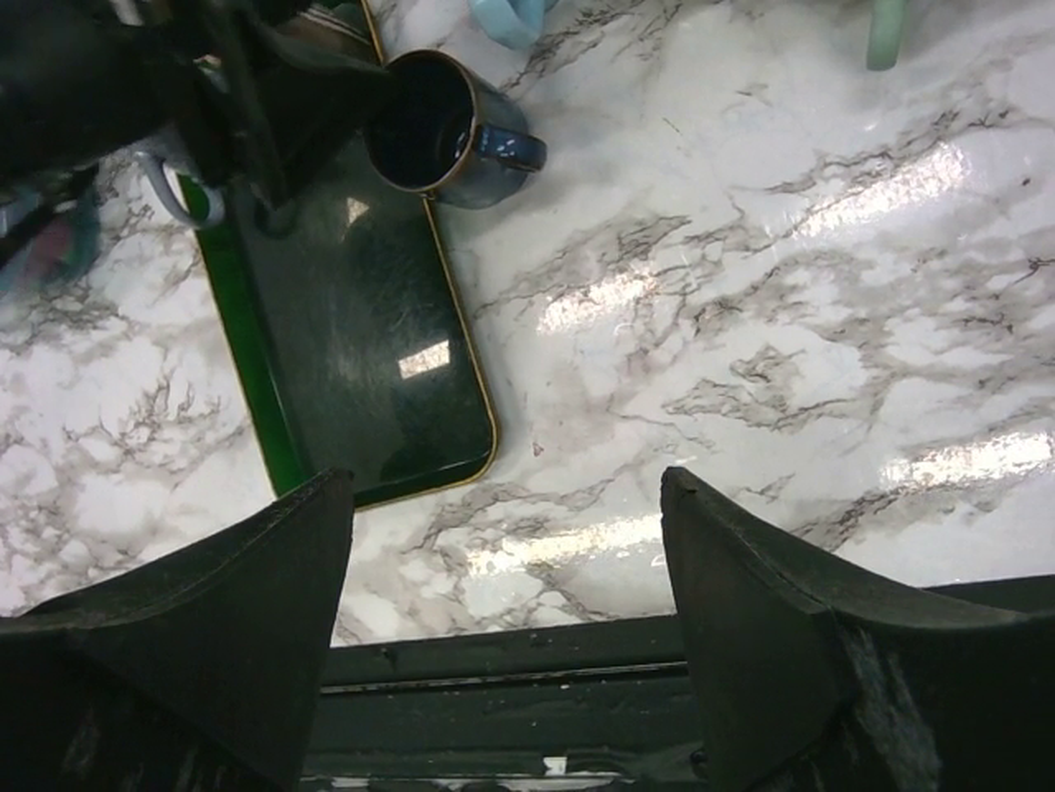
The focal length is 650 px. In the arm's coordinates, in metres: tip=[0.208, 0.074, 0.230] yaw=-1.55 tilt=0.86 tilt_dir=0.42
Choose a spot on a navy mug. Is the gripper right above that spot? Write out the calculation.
Navy mug: pixel (449, 141)
Spot straight below the gripper: (691, 399)
Gap right in the image ≈ -0.129 m
Gap up in the image ≈ 0.144 m
Image right, in the arm's axes = (cos(yaw), sin(yaw)) = (cos(-1.55), sin(-1.55)) = (0.021, -1.000)
Image up, in the arm's axes = (-sin(yaw), cos(yaw)) = (1.000, 0.021)
Move = gap right × image right + gap up × image up = -0.129 × (0.021, -1.000) + 0.144 × (1.000, 0.021) = (0.141, 0.132) m
Target = tip + move = (0.208, 0.074) + (0.141, 0.132) = (0.349, 0.206) m
Distance to move = √(0.141² + 0.132²) = 0.193 m
Lined up (within 0.02 m)? 0.193 ≥ 0.02, so no
